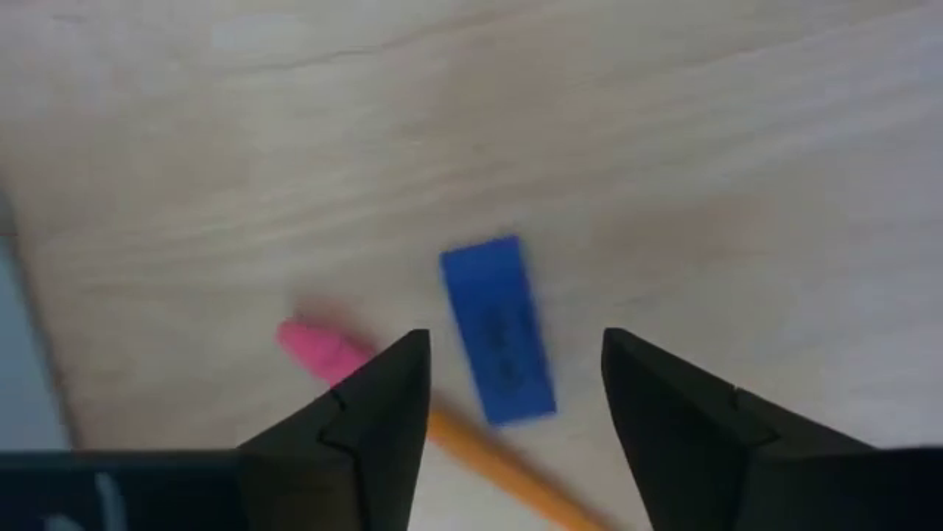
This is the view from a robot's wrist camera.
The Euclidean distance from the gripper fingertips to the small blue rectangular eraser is 1.5 cm.
